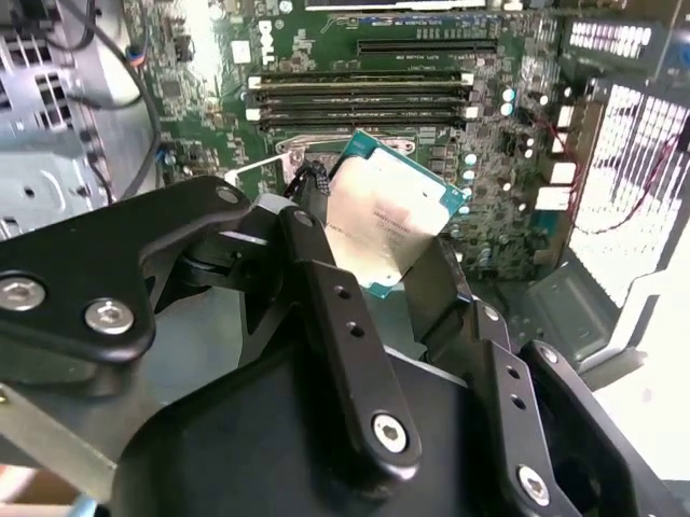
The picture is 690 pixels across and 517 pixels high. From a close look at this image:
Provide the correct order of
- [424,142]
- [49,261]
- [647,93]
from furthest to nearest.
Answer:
1. [424,142]
2. [647,93]
3. [49,261]

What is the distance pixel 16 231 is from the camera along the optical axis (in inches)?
10.78

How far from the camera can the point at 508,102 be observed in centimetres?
29.5

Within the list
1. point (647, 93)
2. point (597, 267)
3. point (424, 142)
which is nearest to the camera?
point (647, 93)

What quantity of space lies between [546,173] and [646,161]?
8.6cm

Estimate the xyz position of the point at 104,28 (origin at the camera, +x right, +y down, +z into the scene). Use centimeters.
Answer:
(-16.8, -15.9, 29.5)

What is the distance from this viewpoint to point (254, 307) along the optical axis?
0.374ft

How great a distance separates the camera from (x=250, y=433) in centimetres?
6.1

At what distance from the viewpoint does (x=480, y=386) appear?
9.3 centimetres

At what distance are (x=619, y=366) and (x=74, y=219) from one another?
0.850 feet

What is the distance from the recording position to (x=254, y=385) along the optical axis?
69mm

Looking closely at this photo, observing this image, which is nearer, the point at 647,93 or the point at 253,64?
the point at 647,93

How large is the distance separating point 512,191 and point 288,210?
0.261 m

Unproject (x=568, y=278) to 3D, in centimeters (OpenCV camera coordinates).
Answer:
(15.6, 1.6, 29.3)

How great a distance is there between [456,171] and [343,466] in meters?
0.291

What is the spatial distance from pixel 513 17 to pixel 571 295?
0.184 meters

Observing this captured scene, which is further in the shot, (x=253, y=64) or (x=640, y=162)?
(x=253, y=64)

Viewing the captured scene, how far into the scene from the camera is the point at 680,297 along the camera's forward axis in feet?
0.693

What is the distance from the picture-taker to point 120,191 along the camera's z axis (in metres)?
0.359

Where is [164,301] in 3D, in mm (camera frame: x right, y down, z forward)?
(-42, 11, 101)

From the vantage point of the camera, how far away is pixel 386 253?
0.161m

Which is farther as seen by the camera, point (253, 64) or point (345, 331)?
point (253, 64)
